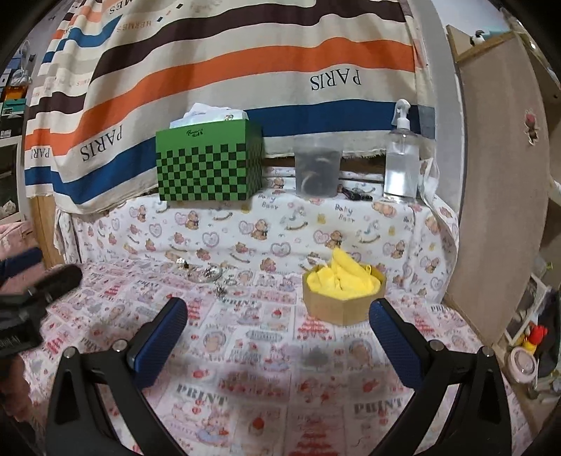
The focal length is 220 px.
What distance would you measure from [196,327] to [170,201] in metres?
0.248

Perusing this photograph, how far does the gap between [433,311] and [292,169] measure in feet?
1.290

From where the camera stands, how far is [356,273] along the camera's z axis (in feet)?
1.077

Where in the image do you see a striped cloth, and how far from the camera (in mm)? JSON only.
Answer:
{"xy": [245, 60], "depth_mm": 328}

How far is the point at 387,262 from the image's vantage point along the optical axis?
370 millimetres

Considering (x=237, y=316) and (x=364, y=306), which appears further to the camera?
(x=237, y=316)

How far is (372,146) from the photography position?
372 millimetres

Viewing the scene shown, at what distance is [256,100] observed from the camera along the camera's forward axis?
1.228 feet

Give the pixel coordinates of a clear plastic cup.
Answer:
[317,168]

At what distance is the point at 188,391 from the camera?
159 millimetres

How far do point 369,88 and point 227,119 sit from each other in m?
0.285

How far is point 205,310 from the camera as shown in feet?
0.943

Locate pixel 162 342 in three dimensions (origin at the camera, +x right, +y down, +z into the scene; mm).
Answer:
(-48, 43, 71)

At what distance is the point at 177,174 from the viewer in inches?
13.13

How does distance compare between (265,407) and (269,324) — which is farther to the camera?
(269,324)

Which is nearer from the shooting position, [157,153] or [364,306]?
[364,306]

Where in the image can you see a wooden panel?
[498,175]

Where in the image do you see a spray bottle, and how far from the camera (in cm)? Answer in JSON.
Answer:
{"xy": [401, 158], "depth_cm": 34.9}

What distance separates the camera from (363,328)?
0.818 ft

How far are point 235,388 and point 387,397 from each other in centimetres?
15.4

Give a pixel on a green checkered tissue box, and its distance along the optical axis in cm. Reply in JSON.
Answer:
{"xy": [210, 165], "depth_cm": 32.2}

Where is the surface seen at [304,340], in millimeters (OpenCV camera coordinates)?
(31, 126, 239)
